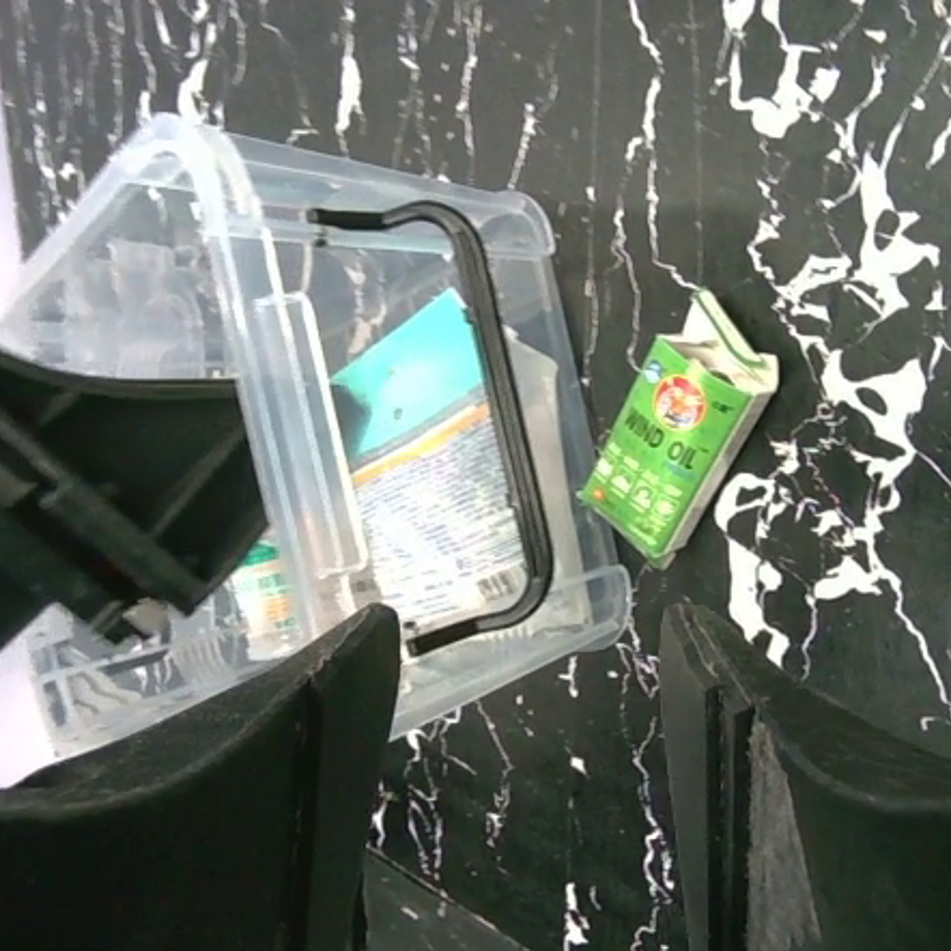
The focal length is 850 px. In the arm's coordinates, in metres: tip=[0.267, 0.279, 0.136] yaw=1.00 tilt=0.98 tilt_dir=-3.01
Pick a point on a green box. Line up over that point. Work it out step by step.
Green box: at (704, 388)
Where the gripper would land: (826, 526)
Gap right in the image ≈ -0.025 m
Gap up in the image ≈ 0.037 m
Image right, in the arm's axes = (cos(yaw), sin(yaw)) = (cos(1.00), sin(1.00)) = (0.540, 0.841)
Image up, in the arm's axes = (-sin(yaw), cos(yaw)) = (-0.841, 0.540)
Move = gap right * image right + gap up * image up = -0.025 * (0.540, 0.841) + 0.037 * (-0.841, 0.540) = (-0.045, -0.001) m
Target = tip + move = (0.267, 0.279) + (-0.045, -0.001) = (0.222, 0.278) m
Length of the move = sqrt((-0.045)^2 + (-0.001)^2) = 0.045 m
Lined up already (within 0.02 m)? 0.045 >= 0.02, so no
